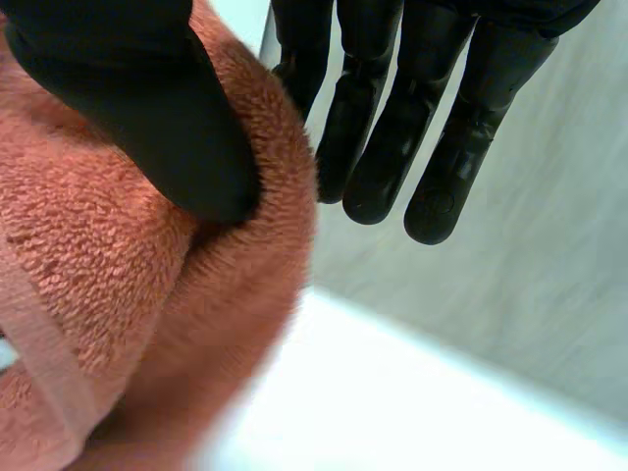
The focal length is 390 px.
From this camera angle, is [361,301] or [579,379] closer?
[579,379]

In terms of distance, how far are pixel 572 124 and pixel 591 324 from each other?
268mm

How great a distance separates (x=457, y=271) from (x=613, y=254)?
201mm

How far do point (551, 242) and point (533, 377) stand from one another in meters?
0.196

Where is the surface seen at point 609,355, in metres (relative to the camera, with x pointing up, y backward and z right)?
(-0.161, -0.500, 0.391)

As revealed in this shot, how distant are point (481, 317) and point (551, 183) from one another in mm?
221

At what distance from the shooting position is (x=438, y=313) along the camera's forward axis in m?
0.639

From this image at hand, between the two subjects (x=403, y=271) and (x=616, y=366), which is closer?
(x=616, y=366)

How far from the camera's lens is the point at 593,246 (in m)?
0.504

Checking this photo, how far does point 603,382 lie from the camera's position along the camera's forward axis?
1.654 feet

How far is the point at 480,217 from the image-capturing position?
59.0cm

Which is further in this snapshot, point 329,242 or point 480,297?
point 329,242

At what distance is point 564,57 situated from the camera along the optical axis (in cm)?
51.0

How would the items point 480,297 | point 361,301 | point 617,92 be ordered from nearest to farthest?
point 617,92
point 480,297
point 361,301

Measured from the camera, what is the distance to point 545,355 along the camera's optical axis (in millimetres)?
542

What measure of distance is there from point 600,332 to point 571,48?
0.376 m

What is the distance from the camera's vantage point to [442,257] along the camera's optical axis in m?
0.630

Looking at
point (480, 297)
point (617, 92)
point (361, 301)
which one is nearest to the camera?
point (617, 92)

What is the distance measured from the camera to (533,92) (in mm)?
535

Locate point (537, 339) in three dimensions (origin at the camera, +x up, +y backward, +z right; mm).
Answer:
(-153, -551, 326)

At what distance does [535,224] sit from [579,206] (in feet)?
0.187

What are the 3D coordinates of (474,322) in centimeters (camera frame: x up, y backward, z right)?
(-14.1, -60.1, 25.6)

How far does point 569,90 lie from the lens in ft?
1.670
